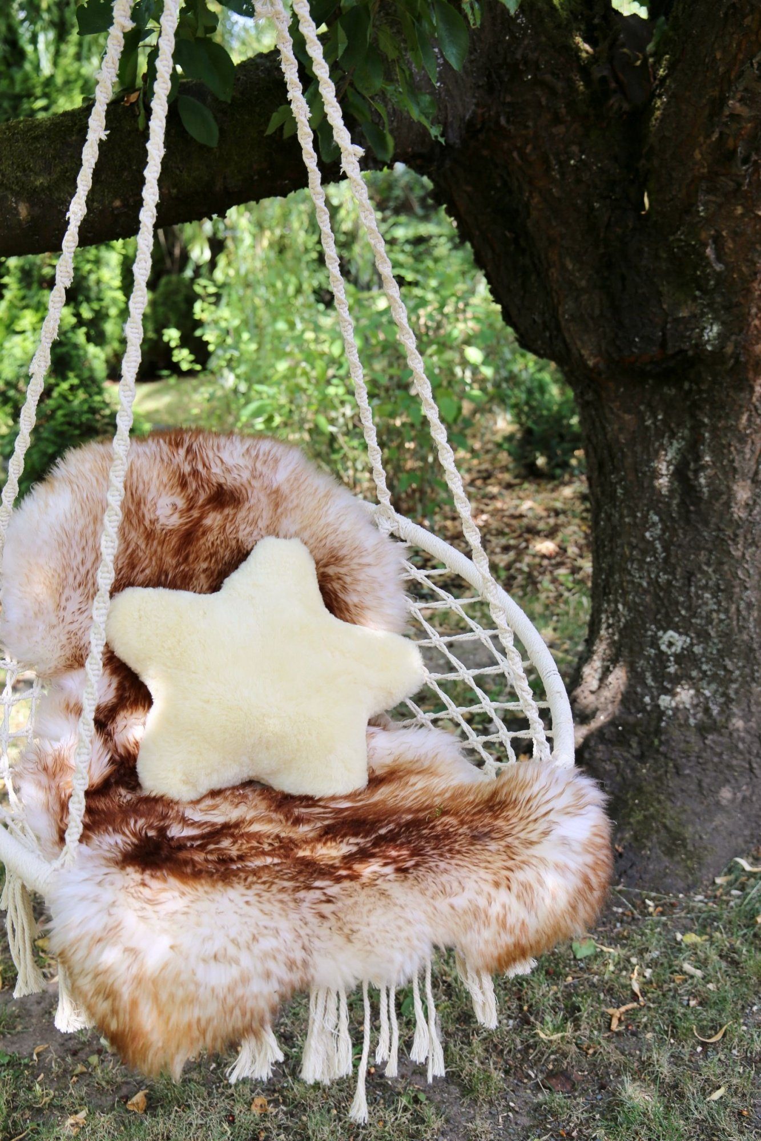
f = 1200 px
The length of the cream tassel at [362, 1067] is about 0.17m.
From the viewpoint of this photo, the cream tassel at [362, 1067] is 1.44m away.
Between the cream tassel at [362, 1067] and the star-shaped pillow at [257, 680], the distance is 0.51m.
